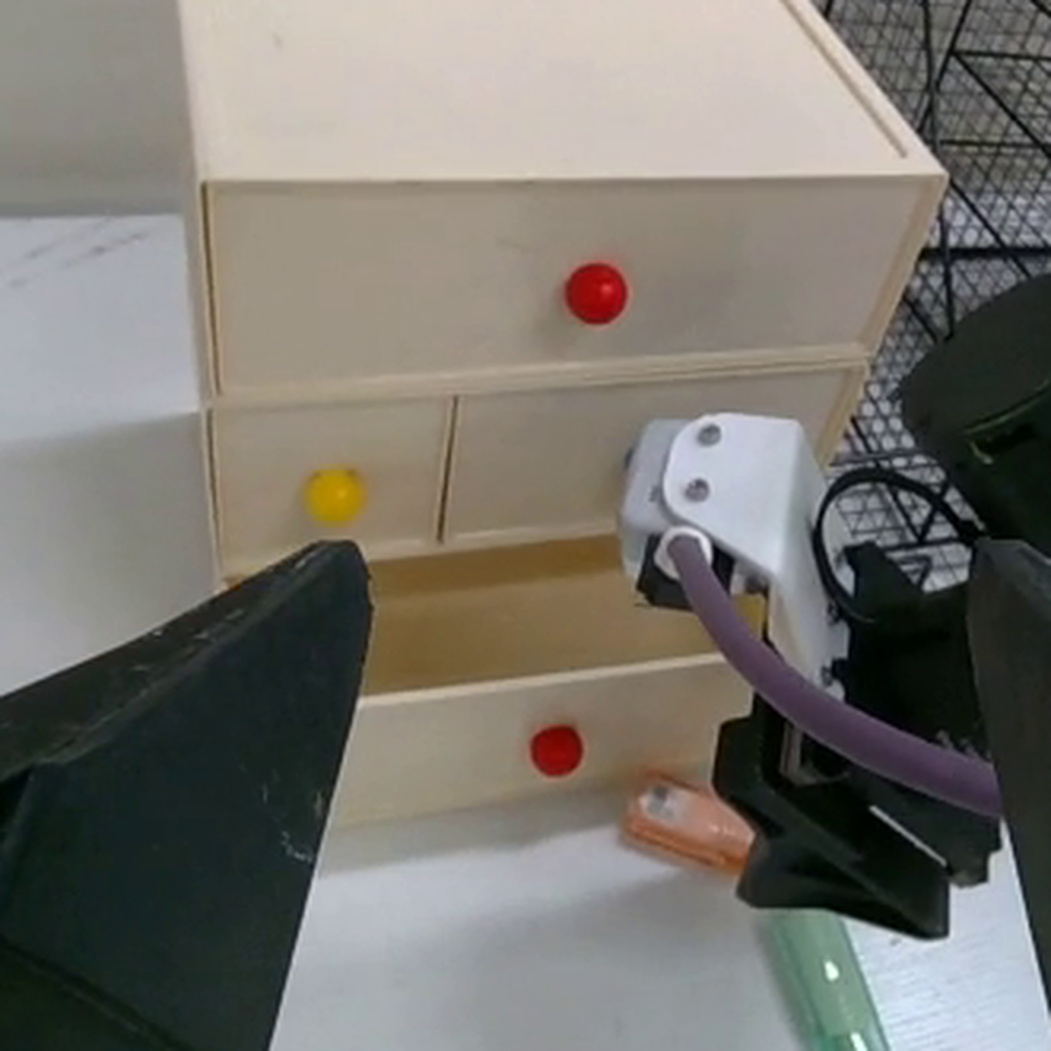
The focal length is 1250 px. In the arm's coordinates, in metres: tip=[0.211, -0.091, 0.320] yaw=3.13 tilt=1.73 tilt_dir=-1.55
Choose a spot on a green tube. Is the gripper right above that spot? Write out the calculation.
Green tube: pixel (808, 944)
Going straight down, the gripper lands: below the picture
Gap right in the picture ≈ 0.109 m
Gap up in the picture ≈ 0.108 m
Picture right, in the arm's axes = (cos(yaw), sin(yaw)) = (cos(3.13), sin(3.13)) = (-1.000, 0.012)
Picture up, in the arm's axes = (-sin(yaw), cos(yaw)) = (-0.012, -1.000)
Move = gap right × picture right + gap up × picture up = 0.109 × (-1.000, 0.012) + 0.108 × (-0.012, -1.000) = (-0.110, -0.107) m
Target = tip + move = (0.211, -0.091) + (-0.110, -0.107) = (0.101, -0.198) m
Length of the move = √((-0.110)² + (-0.107)²) = 0.153 m
Lined up (within 0.02 m)? 0.153 ≥ 0.02, so no
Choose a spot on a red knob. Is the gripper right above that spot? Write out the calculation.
Red knob: pixel (595, 293)
Going straight down, the gripper lands: below the picture
Gap right in the picture ≈ -0.003 m
Gap up in the picture ≈ 0.210 m
Picture right, in the arm's axes = (cos(yaw), sin(yaw)) = (cos(3.13), sin(3.13)) = (-1.000, 0.012)
Picture up, in the arm's axes = (-sin(yaw), cos(yaw)) = (-0.012, -1.000)
Move = gap right × picture right + gap up × picture up = -0.003 × (-1.000, 0.012) + 0.210 × (-0.012, -1.000) = (0.000, -0.210) m
Target = tip + move = (0.211, -0.091) + (0.000, -0.210) = (0.211, -0.301) m
Length of the move = √(0.000² + (-0.210)²) = 0.210 m
Lined up (within 0.02 m)? 0.210 ≥ 0.02, so no
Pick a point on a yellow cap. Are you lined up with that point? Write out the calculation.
Yellow cap: pixel (334, 493)
Going straight down, the gripper lands: below the picture
Gap right in the picture ≈ -0.076 m
Gap up in the picture ≈ 0.188 m
Picture right, in the arm's axes = (cos(yaw), sin(yaw)) = (cos(3.13), sin(3.13)) = (-1.000, 0.012)
Picture up, in the arm's axes = (-sin(yaw), cos(yaw)) = (-0.012, -1.000)
Move = gap right × picture right + gap up × picture up = -0.076 × (-1.000, 0.012) + 0.188 × (-0.012, -1.000) = (0.074, -0.189) m
Target = tip + move = (0.211, -0.091) + (0.074, -0.189) = (0.285, -0.280) m
Length of the move = √(0.074² + (-0.189)²) = 0.203 m
Lined up (within 0.02 m)? 0.203 ≥ 0.02, so no
